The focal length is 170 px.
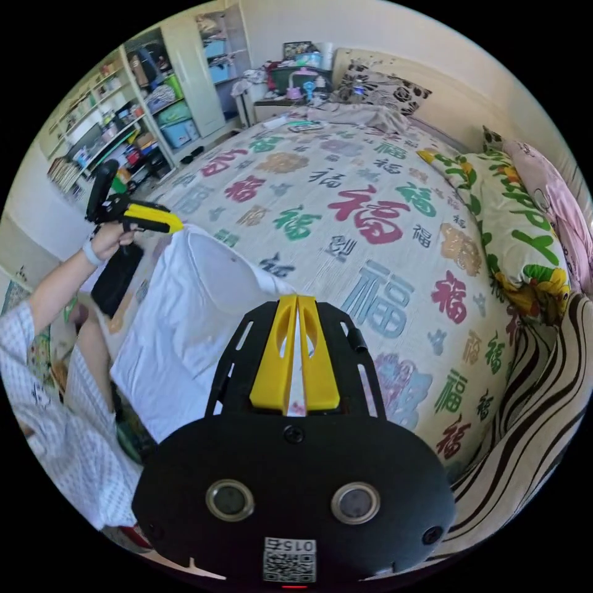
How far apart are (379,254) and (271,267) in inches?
9.70

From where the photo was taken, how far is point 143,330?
0.346 metres

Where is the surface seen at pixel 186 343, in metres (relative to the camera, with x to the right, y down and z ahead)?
(-0.247, 0.090, 0.329)

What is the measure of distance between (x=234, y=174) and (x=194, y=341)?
586 millimetres

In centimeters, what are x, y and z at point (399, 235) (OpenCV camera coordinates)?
(25.5, -17.0, 37.9)

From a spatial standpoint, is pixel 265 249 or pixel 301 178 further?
pixel 301 178

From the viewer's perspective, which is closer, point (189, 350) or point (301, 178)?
point (189, 350)

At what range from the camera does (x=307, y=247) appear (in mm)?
378

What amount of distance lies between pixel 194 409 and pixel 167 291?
28.7 cm

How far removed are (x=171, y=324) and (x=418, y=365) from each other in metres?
0.554

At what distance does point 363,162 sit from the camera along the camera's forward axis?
494 millimetres

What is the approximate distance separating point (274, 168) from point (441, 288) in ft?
2.095

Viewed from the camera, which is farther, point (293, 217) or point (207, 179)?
point (207, 179)

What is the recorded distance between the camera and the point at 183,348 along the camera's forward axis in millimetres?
327

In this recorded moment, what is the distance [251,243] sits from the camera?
0.390 metres

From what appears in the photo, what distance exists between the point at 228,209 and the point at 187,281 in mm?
249

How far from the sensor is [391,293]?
0.336 m

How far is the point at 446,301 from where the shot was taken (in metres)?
0.326

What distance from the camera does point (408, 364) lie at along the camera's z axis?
294 millimetres

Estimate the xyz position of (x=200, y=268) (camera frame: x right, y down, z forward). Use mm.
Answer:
(-236, -81, 372)

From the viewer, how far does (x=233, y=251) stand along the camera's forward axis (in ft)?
1.239

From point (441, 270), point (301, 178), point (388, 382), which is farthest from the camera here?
point (301, 178)

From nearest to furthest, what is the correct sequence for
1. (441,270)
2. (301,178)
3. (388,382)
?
(388,382), (441,270), (301,178)
